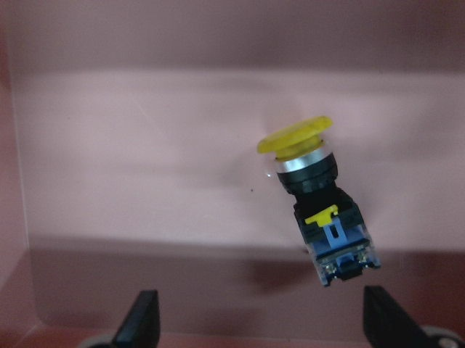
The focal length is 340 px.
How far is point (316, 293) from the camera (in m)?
0.202
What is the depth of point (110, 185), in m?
0.199
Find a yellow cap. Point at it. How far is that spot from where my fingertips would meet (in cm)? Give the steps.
Where the fingertips would meet: at (259, 296), depth ≈ 16.0 cm
Yellow cap: at (298, 139), depth ≈ 15.0 cm
Forward = object depth - fingertip depth = 15.0 - 16.0 = -1.0 cm
Right of the fingertips ≈ 1.7 cm
Down from the fingertips ≈ -7.4 cm
Distance = √(forward² + right² + down²) = √((-1.0)² + 1.7² + (-7.4)²) = 7.7 cm
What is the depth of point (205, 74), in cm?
18.4
